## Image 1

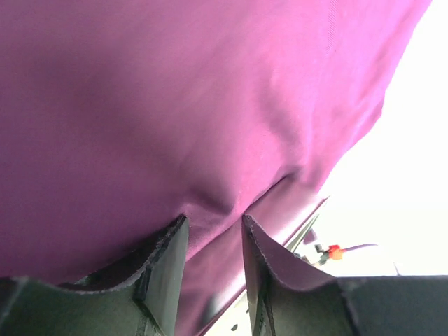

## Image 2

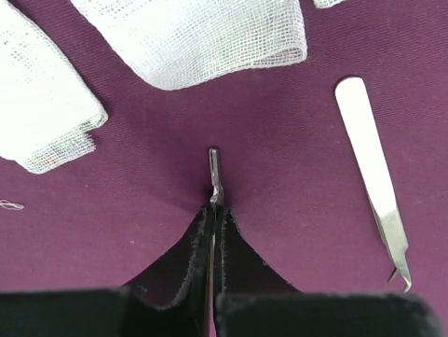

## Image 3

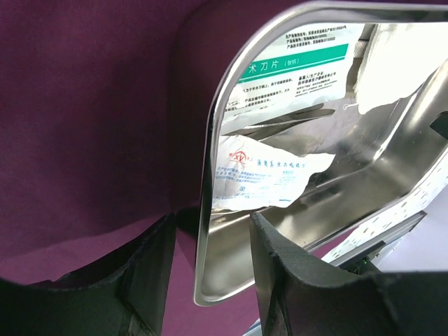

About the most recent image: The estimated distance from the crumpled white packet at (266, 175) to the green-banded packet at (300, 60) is 61 mm.
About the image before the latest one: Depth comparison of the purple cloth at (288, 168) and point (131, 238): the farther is point (131, 238).
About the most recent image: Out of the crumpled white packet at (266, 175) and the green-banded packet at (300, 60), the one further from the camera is the crumpled white packet.
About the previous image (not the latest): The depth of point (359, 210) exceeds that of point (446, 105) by 33 mm.
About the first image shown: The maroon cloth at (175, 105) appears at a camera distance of 90 mm.
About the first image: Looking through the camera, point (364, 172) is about 778 mm away.
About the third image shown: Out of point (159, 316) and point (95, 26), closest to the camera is point (95, 26).
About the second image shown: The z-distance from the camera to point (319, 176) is 137 mm.
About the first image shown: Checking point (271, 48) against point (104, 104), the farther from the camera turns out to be point (271, 48).
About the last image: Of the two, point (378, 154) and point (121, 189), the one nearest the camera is point (121, 189).
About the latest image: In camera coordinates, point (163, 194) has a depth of 144 mm.
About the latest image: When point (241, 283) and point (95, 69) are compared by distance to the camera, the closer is point (95, 69).
